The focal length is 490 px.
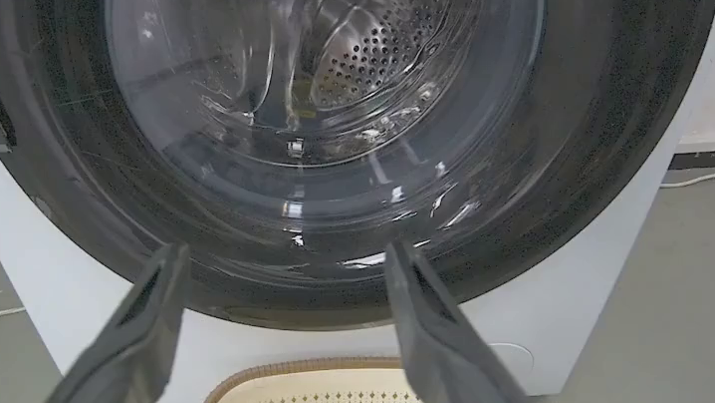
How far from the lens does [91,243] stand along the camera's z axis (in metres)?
0.370

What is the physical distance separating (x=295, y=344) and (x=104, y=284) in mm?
206

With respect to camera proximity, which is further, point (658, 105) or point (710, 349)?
point (710, 349)

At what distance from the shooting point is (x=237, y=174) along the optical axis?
42.2 centimetres

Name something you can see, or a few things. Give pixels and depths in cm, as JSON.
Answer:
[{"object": "perforated steel drum", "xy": [379, 47], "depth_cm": 40.6}]

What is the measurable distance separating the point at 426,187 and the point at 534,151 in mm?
92

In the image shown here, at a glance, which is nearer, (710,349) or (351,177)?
(351,177)

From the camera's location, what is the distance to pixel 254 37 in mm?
381

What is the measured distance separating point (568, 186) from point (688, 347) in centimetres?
53.2

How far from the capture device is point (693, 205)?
102.8 cm

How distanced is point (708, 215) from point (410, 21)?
89.3 centimetres

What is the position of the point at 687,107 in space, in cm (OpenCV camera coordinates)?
(26.0, -7.4, 41.3)

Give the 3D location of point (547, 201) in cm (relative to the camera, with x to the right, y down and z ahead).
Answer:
(14.4, 0.1, 39.2)

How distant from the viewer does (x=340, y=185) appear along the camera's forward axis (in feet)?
1.447

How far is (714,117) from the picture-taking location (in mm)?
1075

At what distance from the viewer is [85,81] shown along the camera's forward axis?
330 millimetres

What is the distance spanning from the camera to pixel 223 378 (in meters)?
0.533

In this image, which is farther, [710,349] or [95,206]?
[710,349]
